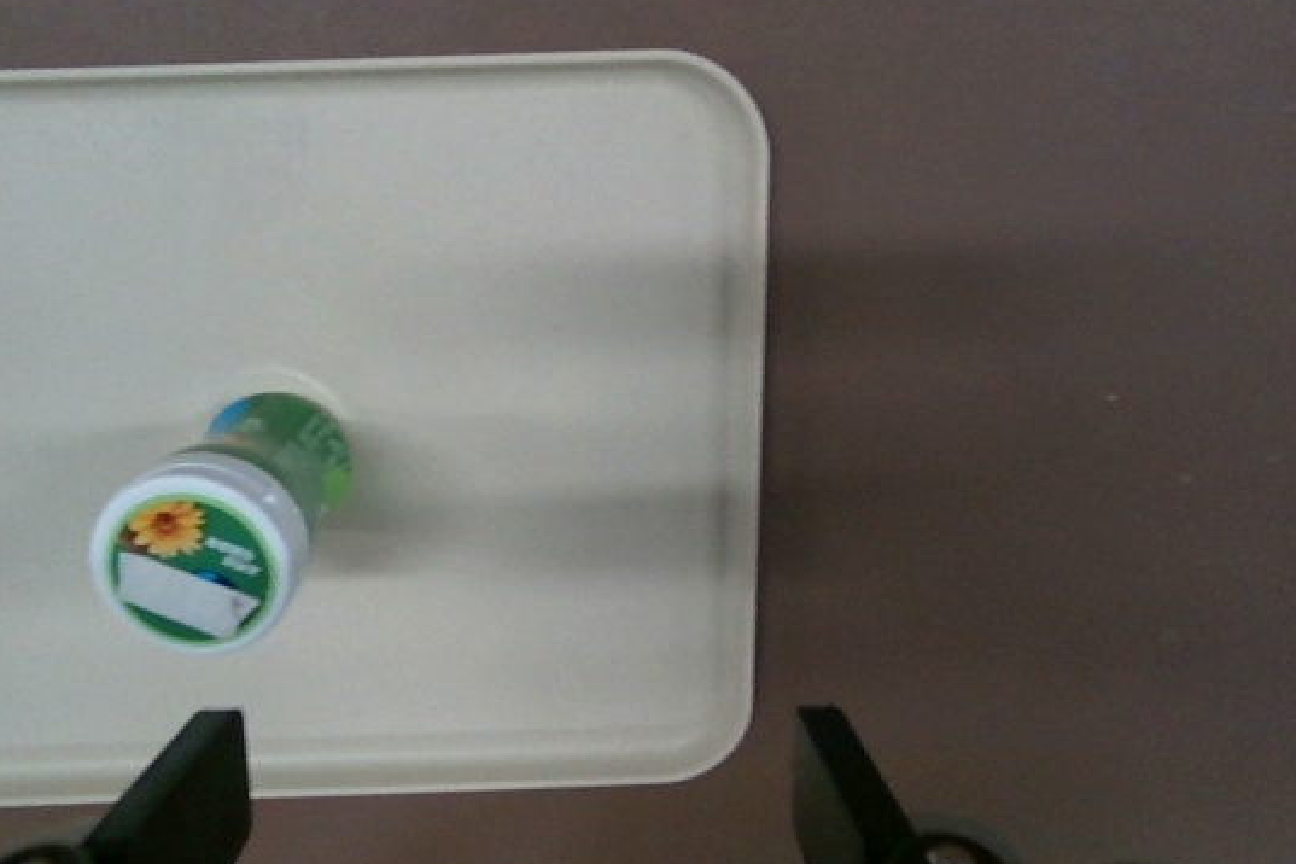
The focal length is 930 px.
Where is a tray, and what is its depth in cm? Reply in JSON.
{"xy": [524, 295], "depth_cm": 31.6}
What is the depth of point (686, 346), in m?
0.32
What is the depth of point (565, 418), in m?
0.33
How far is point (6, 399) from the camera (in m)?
0.32
